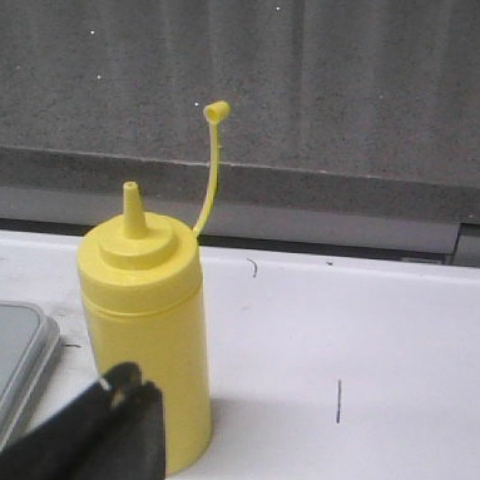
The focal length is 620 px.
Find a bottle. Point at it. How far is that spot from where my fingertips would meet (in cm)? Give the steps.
Where the fingertips would meet: at (337, 403), depth ≈ 11.7 cm
Bottle: at (140, 272), depth ≈ 30.3 cm
Forward = object depth - fingertip depth = 30.3 - 11.7 = 18.6 cm
Right of the fingertips ≈ -9.2 cm
Down from the fingertips ≈ -1.3 cm
Straight-line distance = sqrt(forward^2 + right^2 + down^2) = sqrt(18.6^2 + (-9.2)^2 + (-1.3)^2) = 20.8 cm
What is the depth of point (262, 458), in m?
0.409
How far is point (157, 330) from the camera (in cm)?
31.8
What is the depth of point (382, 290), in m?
0.548
